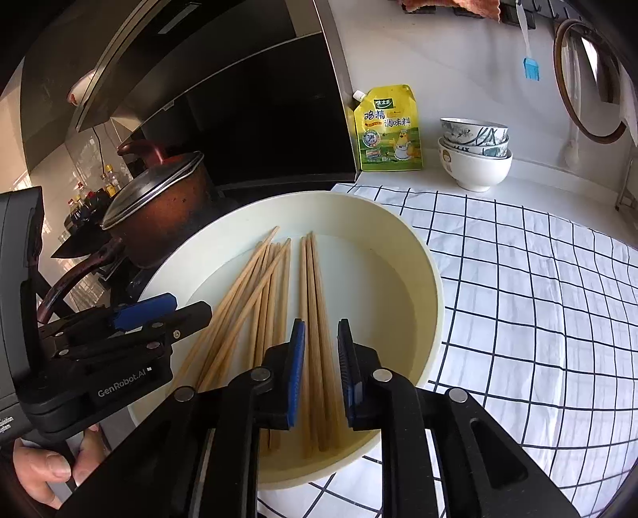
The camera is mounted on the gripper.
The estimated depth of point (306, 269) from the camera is 10.3 inches.
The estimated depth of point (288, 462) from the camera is 5.3 inches.
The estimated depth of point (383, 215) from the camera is 8.6 inches.
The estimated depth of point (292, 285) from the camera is 10.0 inches.
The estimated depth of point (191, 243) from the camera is 10.7 inches.
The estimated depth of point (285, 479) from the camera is 3.4 inches.
